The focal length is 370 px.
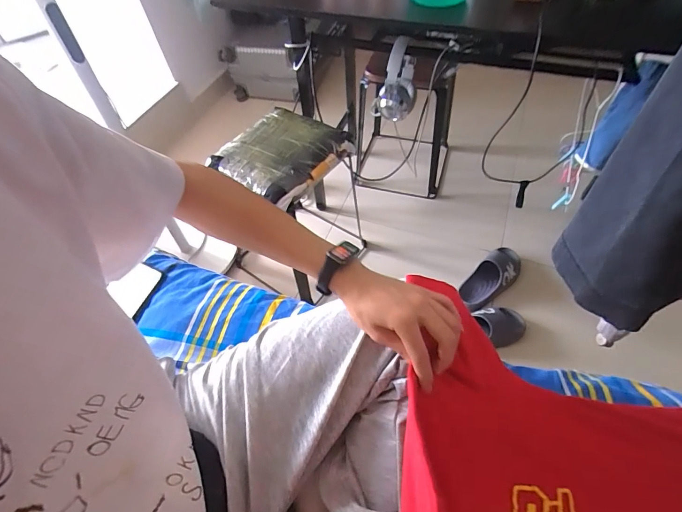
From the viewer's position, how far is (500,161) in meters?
1.500

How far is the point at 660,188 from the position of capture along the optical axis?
0.619 feet

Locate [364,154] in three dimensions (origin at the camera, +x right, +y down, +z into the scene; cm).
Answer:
(10.0, -42.4, 153.2)

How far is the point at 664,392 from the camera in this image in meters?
0.518

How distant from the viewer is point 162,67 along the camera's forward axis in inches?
61.32

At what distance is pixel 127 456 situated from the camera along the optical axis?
0.935 ft

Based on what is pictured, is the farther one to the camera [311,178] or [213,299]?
[311,178]

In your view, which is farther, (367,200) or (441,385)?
(367,200)

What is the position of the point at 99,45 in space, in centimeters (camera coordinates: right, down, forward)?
(-96.9, -84.1, 146.3)

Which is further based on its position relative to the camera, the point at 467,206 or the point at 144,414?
the point at 467,206

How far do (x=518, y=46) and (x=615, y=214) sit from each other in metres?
0.672

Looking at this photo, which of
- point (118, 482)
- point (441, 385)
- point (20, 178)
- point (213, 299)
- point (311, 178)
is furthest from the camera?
point (311, 178)

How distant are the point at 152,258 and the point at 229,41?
1.417 metres

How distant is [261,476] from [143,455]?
0.151 m

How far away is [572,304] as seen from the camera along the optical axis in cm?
103.8

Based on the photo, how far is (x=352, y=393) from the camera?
427 mm

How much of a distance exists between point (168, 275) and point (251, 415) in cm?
32.4

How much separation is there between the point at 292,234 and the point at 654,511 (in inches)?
20.95

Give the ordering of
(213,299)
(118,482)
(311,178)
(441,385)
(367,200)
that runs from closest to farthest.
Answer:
(118,482) → (441,385) → (213,299) → (311,178) → (367,200)

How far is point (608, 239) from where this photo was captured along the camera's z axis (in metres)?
0.229

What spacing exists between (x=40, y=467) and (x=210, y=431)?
0.193 metres

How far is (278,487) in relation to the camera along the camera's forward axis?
0.397 metres

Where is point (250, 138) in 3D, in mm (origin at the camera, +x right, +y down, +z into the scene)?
(-234, -303, 943)
